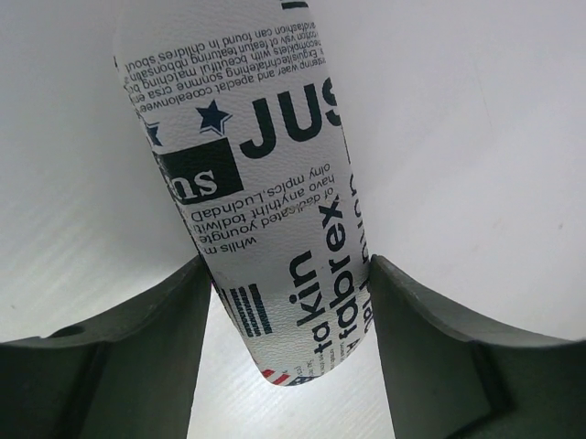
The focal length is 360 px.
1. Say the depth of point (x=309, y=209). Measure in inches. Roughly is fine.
Around 5 inches.
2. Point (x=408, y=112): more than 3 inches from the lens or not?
yep
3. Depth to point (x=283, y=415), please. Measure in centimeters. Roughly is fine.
Maybe 19 centimeters.
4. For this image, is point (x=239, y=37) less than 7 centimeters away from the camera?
nope
